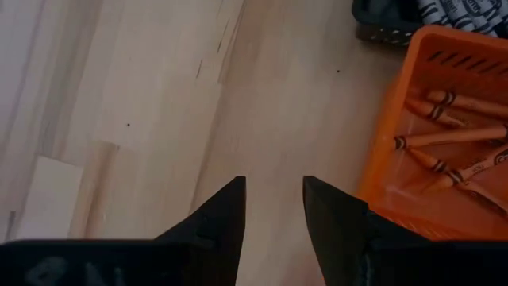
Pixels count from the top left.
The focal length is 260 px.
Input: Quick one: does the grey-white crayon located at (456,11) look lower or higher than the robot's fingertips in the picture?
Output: The grey-white crayon located at (456,11) is higher in the picture.
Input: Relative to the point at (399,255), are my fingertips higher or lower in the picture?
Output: In the picture, the fingertips appear higher than the point at (399,255).
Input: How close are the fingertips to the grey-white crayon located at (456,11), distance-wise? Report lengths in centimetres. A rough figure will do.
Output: Distance is 17 cm.
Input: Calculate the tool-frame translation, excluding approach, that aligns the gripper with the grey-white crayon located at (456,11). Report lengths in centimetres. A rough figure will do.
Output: The gripper should go 12 cm right and 8 cm up.
